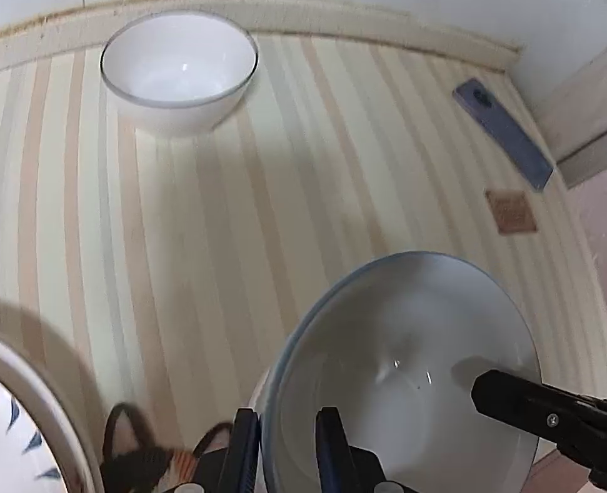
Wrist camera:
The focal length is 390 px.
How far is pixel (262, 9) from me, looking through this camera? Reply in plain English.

About 33.3 cm from the camera.

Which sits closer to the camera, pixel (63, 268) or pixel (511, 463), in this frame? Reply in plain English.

The closer one is pixel (511, 463).

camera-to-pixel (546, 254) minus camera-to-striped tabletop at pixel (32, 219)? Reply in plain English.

14.7 cm more distance.

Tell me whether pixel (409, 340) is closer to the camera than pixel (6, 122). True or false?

true

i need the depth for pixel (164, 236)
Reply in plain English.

About 25.6 cm.

